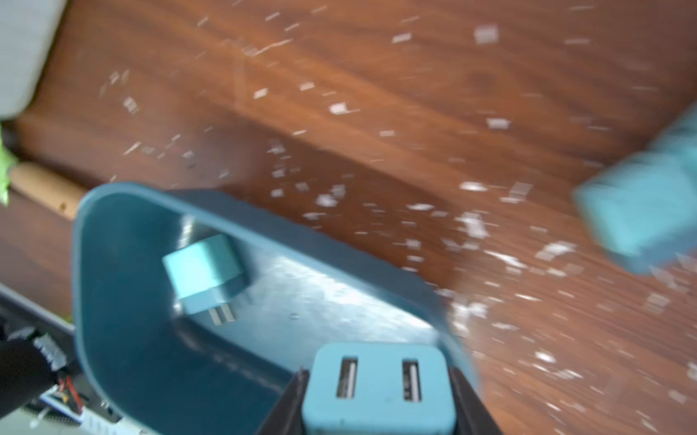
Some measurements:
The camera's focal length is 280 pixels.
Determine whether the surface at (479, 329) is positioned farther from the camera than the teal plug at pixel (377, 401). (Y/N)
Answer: Y
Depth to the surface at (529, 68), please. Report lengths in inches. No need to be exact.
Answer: Approximately 6 in.
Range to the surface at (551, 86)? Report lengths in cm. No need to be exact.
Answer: Somewhere near 15 cm.
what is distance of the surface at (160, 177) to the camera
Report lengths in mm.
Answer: Its depth is about 229 mm.
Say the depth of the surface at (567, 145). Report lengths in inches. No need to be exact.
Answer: It's 6 in away.
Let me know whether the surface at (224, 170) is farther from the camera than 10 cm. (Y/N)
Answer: Y
